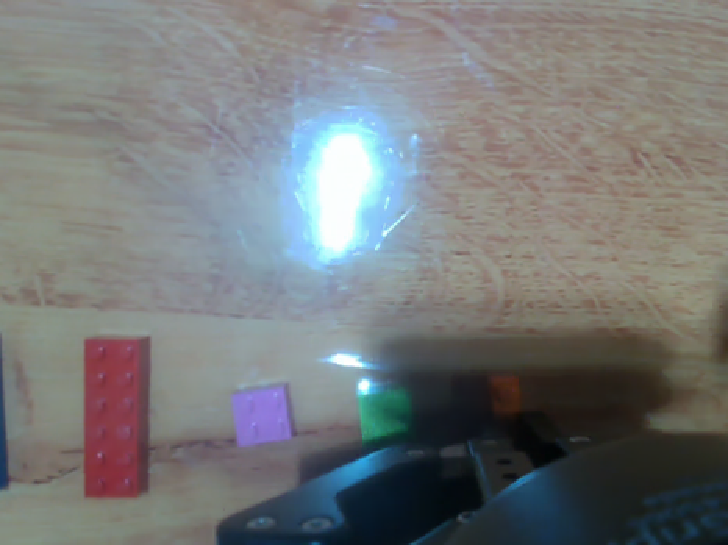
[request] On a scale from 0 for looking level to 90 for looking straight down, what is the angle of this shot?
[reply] ~89°
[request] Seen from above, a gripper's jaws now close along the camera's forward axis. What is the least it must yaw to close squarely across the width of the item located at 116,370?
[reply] ~89°
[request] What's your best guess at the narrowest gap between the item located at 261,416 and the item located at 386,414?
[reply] ~0.021 m
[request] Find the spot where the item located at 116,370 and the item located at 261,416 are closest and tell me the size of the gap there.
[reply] ~0.025 m
